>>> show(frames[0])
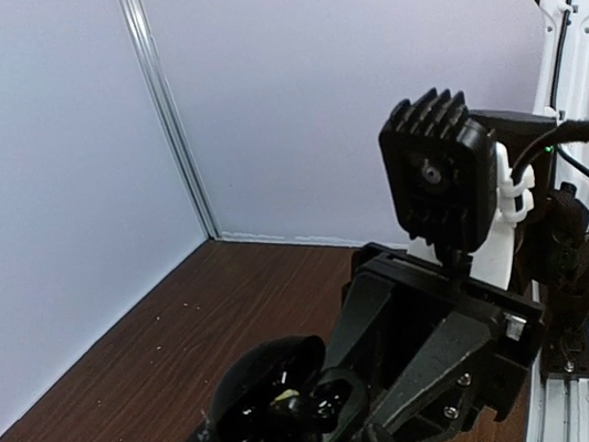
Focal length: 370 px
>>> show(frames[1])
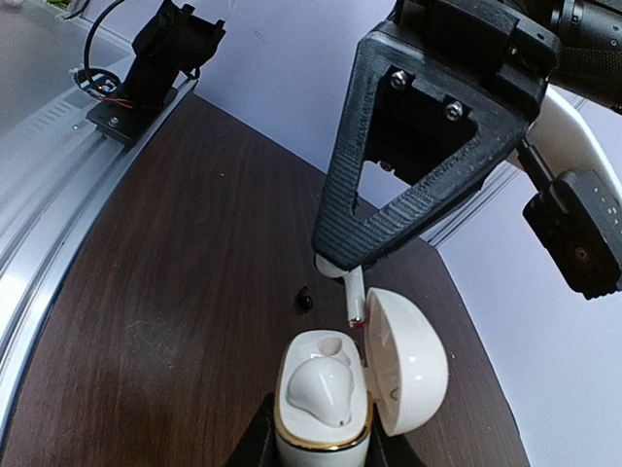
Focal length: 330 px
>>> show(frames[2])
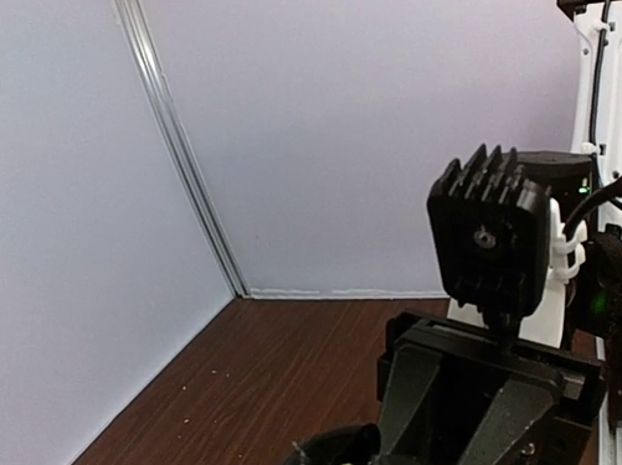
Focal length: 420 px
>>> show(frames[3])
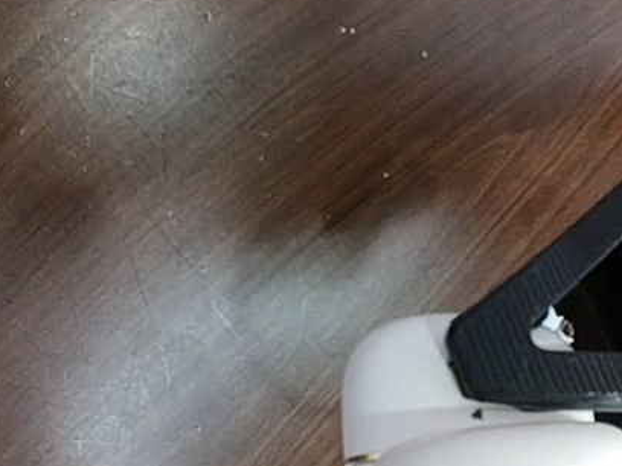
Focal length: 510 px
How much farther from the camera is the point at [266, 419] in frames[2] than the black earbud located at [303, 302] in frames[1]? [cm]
18.4 centimeters

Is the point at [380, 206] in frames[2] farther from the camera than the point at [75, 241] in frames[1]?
yes

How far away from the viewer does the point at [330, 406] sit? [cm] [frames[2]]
roughly 50.6 centimeters

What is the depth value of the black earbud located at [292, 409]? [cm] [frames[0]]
roughly 9.6 centimeters

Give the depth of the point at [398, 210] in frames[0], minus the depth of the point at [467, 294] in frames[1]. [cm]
-59.3 centimeters

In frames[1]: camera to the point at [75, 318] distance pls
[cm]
roughly 17.1 centimeters

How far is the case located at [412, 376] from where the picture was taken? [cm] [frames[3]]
roughly 8.7 centimeters

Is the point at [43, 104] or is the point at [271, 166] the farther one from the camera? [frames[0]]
the point at [271, 166]

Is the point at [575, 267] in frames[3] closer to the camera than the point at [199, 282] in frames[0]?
yes

